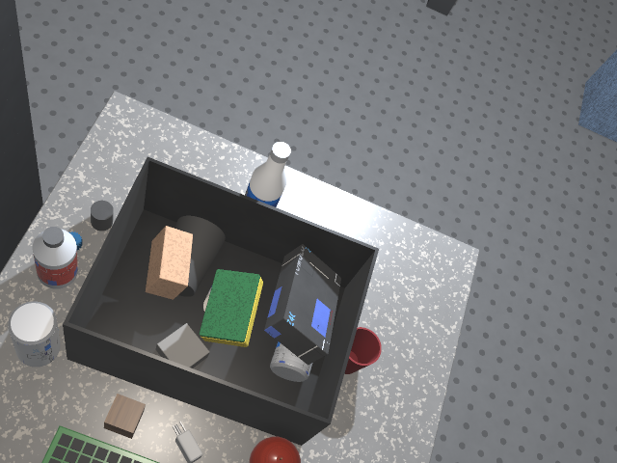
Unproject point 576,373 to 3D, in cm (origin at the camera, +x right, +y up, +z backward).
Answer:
(82.0, -43.6, -222.7)

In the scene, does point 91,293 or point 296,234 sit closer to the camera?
point 91,293

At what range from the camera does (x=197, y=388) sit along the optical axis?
1077 millimetres

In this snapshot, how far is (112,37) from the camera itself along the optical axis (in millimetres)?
2340

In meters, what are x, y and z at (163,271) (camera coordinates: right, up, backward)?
(-0.219, -0.060, -1.094)

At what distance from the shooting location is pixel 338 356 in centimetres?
113.7

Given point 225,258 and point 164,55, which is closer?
point 225,258

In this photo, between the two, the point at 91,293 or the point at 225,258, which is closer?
the point at 91,293

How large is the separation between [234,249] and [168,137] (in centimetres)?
25.8

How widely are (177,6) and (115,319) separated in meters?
1.57

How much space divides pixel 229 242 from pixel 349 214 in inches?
9.68

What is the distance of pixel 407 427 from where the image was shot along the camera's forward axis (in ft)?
4.08

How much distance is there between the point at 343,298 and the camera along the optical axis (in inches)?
51.07

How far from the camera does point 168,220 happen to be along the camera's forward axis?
1.30 meters

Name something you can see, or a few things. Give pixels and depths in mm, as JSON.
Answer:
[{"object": "cup", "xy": [363, 350], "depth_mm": 1246}, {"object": "box", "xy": [304, 305], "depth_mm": 1123}]

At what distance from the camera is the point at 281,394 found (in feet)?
3.96

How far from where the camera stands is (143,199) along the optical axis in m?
1.24

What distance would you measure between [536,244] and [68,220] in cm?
164.3
